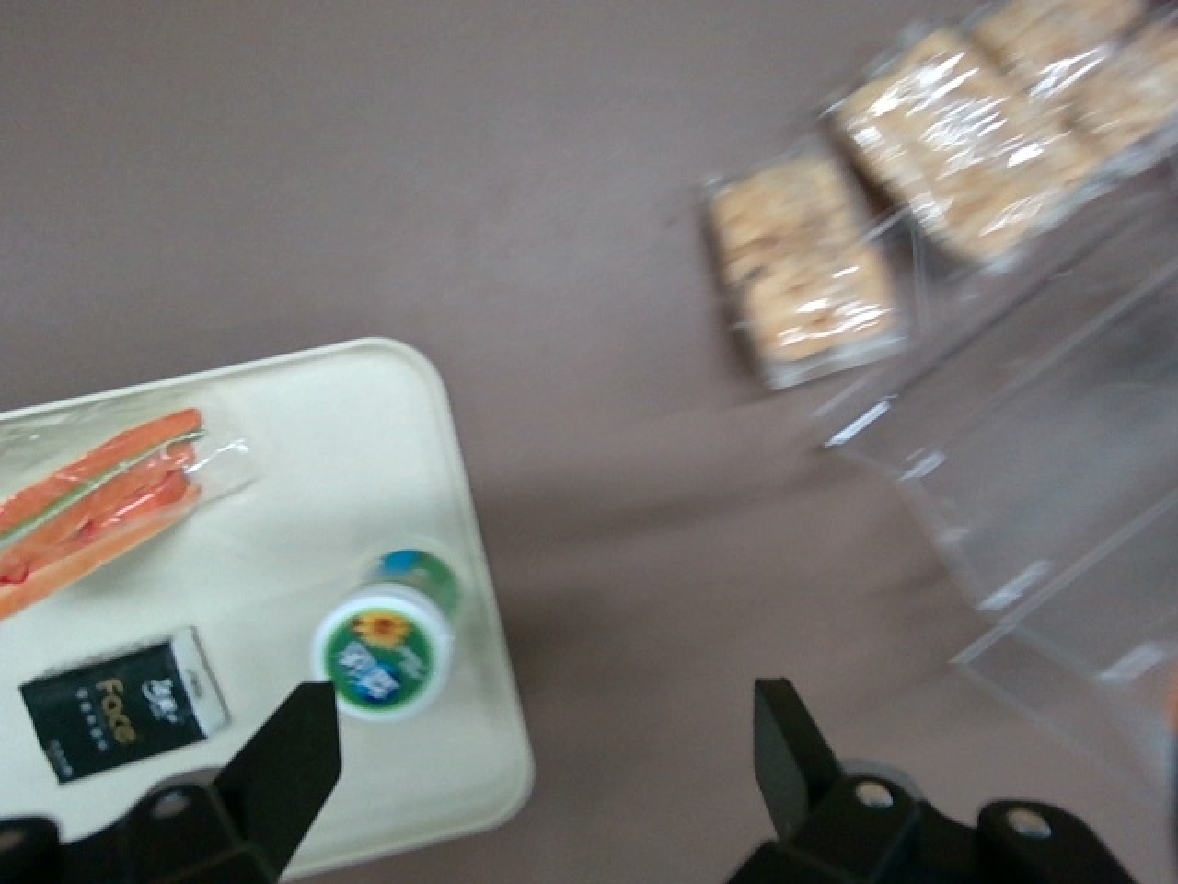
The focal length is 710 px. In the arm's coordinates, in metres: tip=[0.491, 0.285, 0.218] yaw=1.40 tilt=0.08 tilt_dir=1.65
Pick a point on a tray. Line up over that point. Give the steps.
Tray: pixel (311, 498)
Where the gripper would land: (548, 499)
Gap right in the image ≈ -0.120 m
Gap up in the image ≈ 0.006 m
Image right, in the arm's axes = (cos(yaw), sin(yaw)) = (cos(1.40), sin(1.40)) = (0.170, 0.985)
Image up, in the arm's axes = (-sin(yaw), cos(yaw)) = (-0.985, 0.170)
Move = gap right × image right + gap up × image up = -0.120 × (0.170, 0.985) + 0.006 × (-0.985, 0.170) = (-0.026, -0.117) m
Target = tip + move = (0.491, 0.285) + (-0.026, -0.117) = (0.465, 0.168) m
Distance to move = √((-0.026)² + (-0.117)²) = 0.120 m
Lined up to begin with (within 0.02 m)? 0.120 ≥ 0.02, so no
